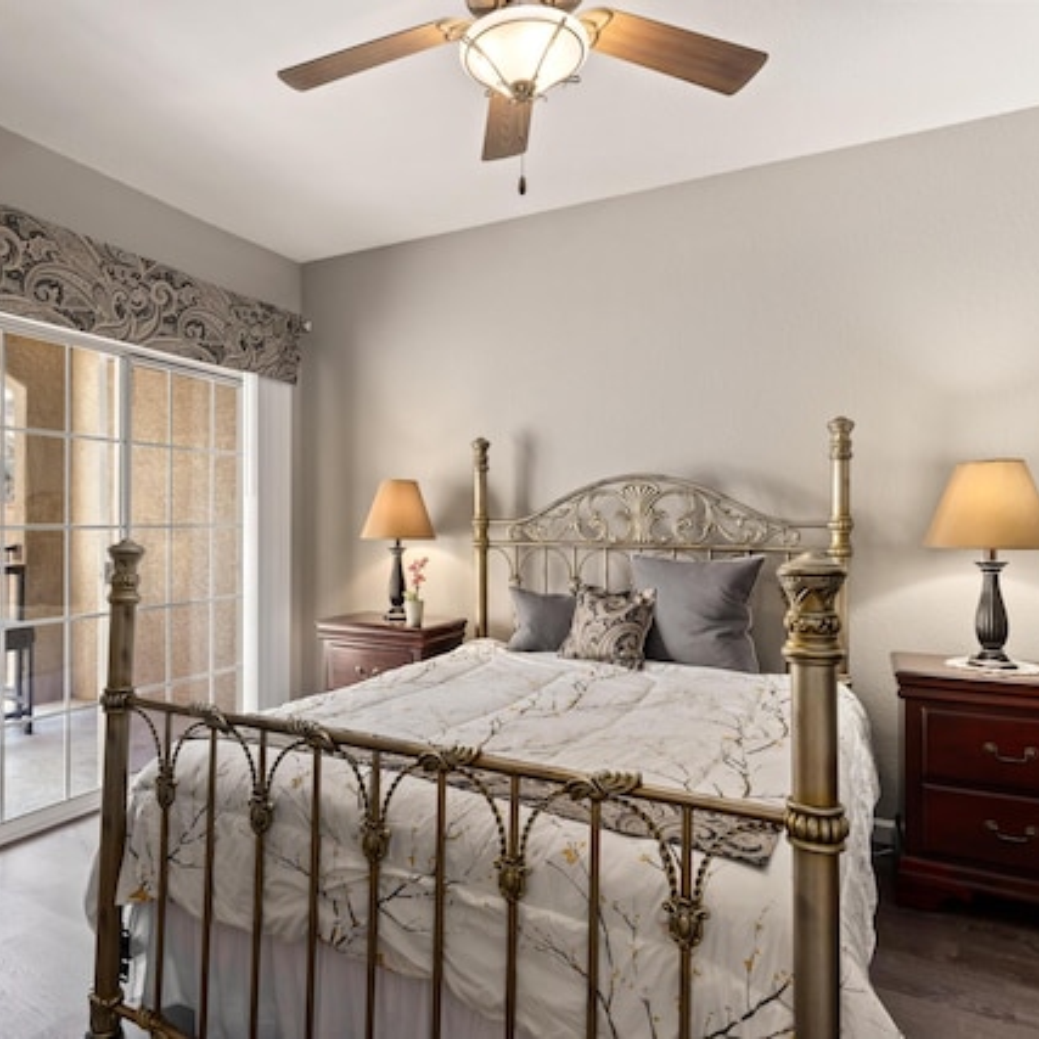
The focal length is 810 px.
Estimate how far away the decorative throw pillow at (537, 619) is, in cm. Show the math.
Endpoints: (517, 585), (517, 652)
Actual span ≈ 27.7 cm
Span in the image = 652 - 585 = 67 px
Depth = focal length * actual span / span in the image = 810 * 27.7 / 67 = 334.9 cm
